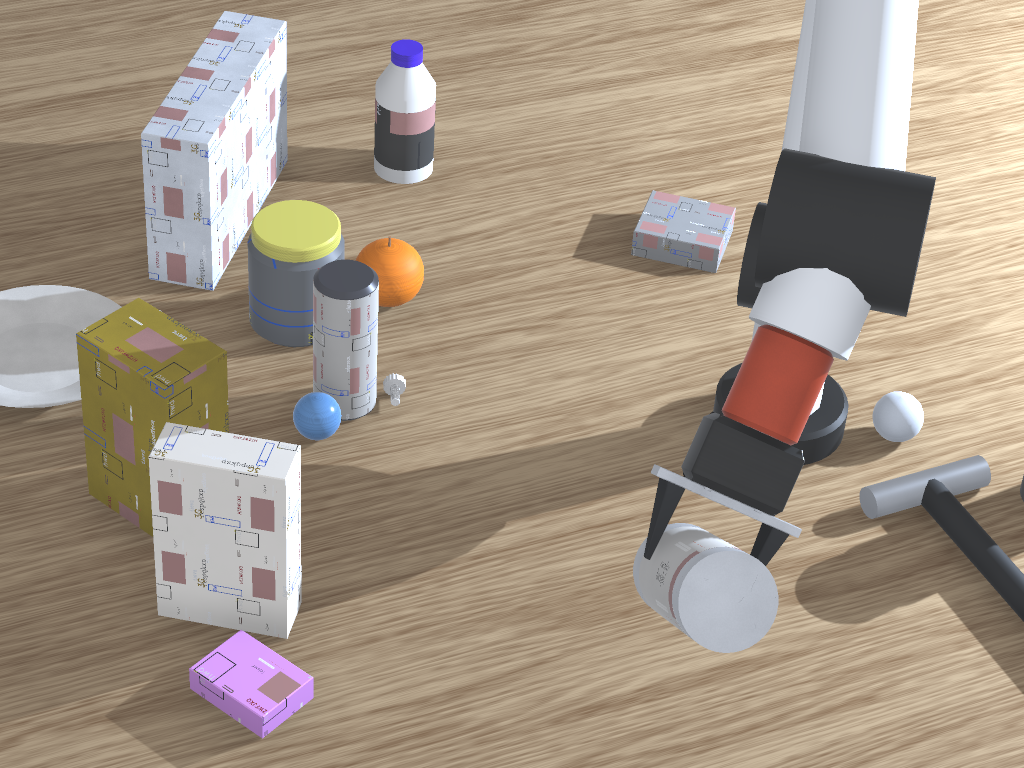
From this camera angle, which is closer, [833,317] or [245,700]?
[833,317]

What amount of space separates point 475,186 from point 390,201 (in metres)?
0.087

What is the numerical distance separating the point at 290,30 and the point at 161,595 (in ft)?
2.893

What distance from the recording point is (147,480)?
5.684ft

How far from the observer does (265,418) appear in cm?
188.9

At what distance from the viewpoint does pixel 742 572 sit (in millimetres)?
1273

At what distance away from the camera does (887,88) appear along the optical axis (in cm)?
138.1

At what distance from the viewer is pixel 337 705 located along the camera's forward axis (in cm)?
164.1

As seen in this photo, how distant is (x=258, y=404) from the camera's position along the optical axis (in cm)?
190.3

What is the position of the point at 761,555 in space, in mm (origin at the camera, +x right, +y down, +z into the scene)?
(149, 103, 1352)

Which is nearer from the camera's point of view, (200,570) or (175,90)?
(200,570)

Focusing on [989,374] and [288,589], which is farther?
[989,374]

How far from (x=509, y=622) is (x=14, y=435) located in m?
0.451

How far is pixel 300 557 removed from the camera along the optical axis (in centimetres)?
168.8

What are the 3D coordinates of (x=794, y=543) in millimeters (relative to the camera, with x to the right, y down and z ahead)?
(226, 127, 1804)

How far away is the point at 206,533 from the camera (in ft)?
5.374

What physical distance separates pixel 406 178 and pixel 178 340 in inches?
20.48
